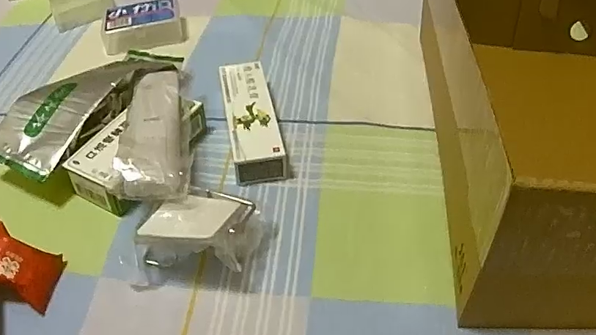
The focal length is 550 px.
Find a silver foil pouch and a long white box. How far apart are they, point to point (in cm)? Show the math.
Silver foil pouch: pixel (53, 121), depth ≈ 42.1 cm
Long white box: pixel (255, 121), depth ≈ 42.5 cm
Offset across the image ≈ 16.3 cm
Depth offset = 42.5 − 42.1 = 0.4 cm
Total distance = √(offset across the image² + depth offset²) = √(16.3² + 0.4²) = 16.3 cm
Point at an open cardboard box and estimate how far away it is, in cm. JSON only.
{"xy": [592, 150], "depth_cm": 40.9}
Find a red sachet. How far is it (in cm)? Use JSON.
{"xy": [13, 265], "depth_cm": 34.7}
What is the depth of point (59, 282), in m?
0.371
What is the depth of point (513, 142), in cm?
42.3
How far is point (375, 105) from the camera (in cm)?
46.6
